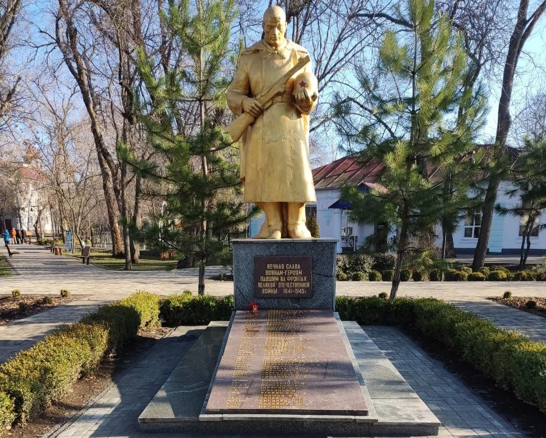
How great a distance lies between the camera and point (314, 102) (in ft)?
16.4

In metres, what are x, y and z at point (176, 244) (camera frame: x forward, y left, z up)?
(7.97, 1.94, -0.50)

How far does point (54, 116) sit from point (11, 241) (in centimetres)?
2387

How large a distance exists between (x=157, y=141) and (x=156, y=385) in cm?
480

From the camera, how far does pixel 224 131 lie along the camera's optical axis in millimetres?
7897

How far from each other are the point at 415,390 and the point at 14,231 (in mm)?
42757

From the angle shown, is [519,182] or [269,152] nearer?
[269,152]

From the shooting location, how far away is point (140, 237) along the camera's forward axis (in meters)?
7.70

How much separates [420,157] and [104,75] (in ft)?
44.3

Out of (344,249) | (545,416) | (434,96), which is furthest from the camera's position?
(344,249)

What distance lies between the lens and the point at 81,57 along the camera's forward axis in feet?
51.8

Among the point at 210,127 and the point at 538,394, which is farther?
the point at 210,127

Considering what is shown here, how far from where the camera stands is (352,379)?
148 inches

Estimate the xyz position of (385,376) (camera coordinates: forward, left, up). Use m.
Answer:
(4.44, -1.26, -1.77)

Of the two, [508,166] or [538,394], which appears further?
[508,166]

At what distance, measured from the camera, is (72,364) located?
4.54 metres

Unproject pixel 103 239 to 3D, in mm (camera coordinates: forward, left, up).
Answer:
(41207, 17649, -2181)

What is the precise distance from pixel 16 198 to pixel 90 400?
4031 cm

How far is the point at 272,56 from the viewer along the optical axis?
16.7 feet

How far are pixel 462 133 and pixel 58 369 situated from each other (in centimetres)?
771

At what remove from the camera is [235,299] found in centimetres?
504

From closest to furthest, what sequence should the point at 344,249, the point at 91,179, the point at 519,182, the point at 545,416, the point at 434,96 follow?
the point at 545,416 < the point at 434,96 < the point at 519,182 < the point at 344,249 < the point at 91,179

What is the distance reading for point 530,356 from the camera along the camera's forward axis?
436 centimetres
